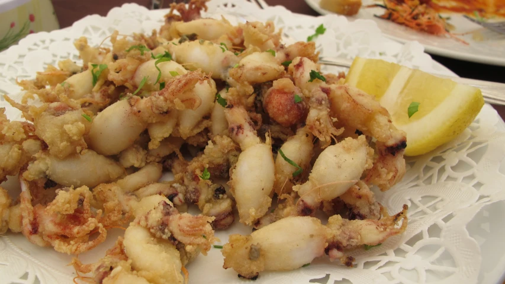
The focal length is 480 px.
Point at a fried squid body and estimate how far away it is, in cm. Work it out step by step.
Pixel: (305, 242)
Edge pixels: (225, 257), (406, 223)
Apparent size = √((406 − 225)² + (257 − 223)²) = 184 px
Real size ≈ 6.7 cm
Distance = focal length × real size ÷ apparent size = 480 × 6.7 ÷ 184 = 17.5 cm
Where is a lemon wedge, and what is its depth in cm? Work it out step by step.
Pixel: (421, 93)
Edge pixels: (349, 69), (467, 125)
Apparent size = √((467 − 349)² + (125 − 69)²) = 131 px
Real size ≈ 6.1 cm
Distance = focal length × real size ÷ apparent size = 480 × 6.1 ÷ 131 = 22.4 cm
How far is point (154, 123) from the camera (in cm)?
20.7
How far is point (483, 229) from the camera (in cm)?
18.3
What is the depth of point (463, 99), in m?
0.213
